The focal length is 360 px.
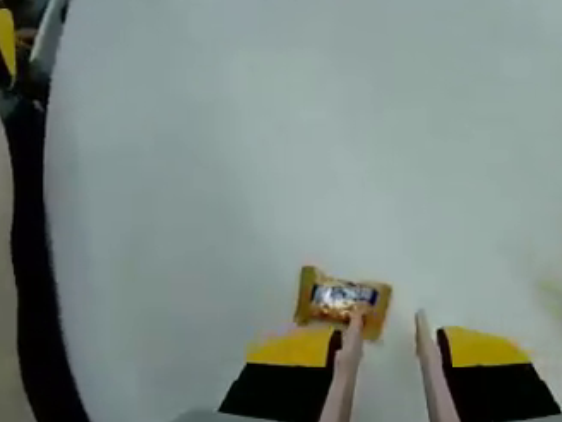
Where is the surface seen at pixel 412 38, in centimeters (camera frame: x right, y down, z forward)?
(9.6, -13.3, 24.3)

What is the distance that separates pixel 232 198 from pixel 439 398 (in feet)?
0.540

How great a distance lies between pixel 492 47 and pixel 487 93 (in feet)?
0.184

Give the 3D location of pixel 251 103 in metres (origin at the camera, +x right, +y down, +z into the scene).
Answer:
(-0.023, -0.072, 0.241)

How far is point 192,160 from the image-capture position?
23.0 centimetres

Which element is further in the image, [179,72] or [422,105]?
[179,72]

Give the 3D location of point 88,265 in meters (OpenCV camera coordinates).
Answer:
(-0.130, 0.038, 0.216)

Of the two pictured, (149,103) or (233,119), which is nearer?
(233,119)

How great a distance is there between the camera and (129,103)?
0.271 meters

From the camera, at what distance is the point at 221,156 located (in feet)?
0.744

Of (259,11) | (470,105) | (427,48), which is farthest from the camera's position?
(259,11)

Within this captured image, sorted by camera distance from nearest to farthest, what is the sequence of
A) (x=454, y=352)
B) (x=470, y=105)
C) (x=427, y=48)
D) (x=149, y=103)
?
(x=454, y=352) → (x=470, y=105) → (x=427, y=48) → (x=149, y=103)

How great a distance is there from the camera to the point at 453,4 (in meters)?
0.256

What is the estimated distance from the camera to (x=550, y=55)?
0.212 meters

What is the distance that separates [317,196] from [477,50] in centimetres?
17.1

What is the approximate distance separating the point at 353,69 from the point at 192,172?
5.14 inches

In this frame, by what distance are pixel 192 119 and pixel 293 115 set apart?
0.074m

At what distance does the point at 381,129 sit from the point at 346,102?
32 mm

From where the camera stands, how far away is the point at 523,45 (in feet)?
0.726

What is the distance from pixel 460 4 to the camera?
0.838 ft

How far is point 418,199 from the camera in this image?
0.186 meters

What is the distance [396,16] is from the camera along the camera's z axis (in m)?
0.258

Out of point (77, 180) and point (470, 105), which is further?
point (77, 180)
